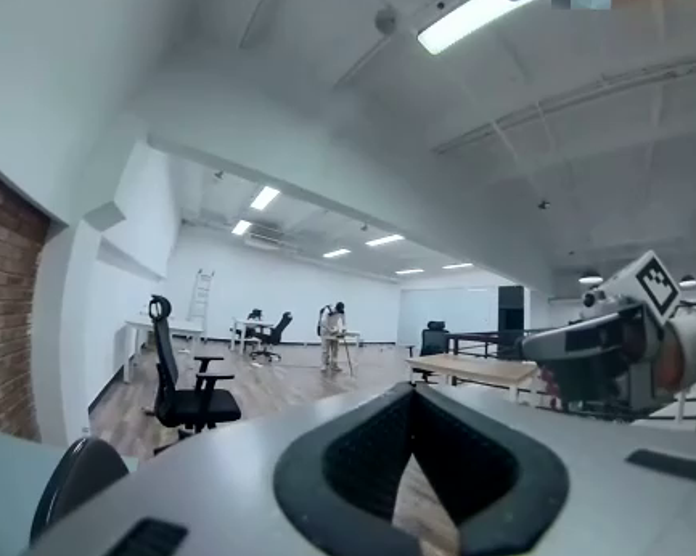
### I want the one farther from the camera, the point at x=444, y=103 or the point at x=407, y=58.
Of the point at x=444, y=103 and the point at x=407, y=58, the more distant from the viewpoint is the point at x=444, y=103.

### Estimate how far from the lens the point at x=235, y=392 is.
Relative to the camera, the point at x=235, y=392 sits at a depth of 3.05 meters.

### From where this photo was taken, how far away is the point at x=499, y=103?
From where the picture was taken, the point at x=499, y=103 is about 1.78 meters away.

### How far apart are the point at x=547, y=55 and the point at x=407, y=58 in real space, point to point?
The point at x=547, y=55 and the point at x=407, y=58 sit about 1.25 meters from each other.

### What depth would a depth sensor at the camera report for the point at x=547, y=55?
The camera depth at the point at x=547, y=55 is 1.12 meters.

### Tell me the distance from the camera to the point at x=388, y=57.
The camera depth at the point at x=388, y=57 is 1.65 meters.

